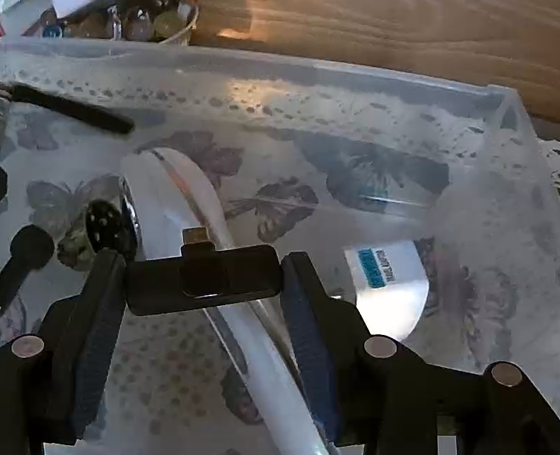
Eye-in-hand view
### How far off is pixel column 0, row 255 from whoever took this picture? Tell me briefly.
Pixel column 0, row 255 lies at roughly 17.7 centimeters from the camera.

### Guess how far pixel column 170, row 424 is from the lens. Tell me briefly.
The camera sees pixel column 170, row 424 at a depth of 14.4 centimeters.

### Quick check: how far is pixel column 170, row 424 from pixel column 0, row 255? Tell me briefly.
The Euclidean distance from pixel column 170, row 424 to pixel column 0, row 255 measures 11.4 centimeters.

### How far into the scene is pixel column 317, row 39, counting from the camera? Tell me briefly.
The depth of pixel column 317, row 39 is 29.1 centimeters.

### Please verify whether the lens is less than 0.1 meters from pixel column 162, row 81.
nope

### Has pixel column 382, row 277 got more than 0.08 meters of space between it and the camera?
yep

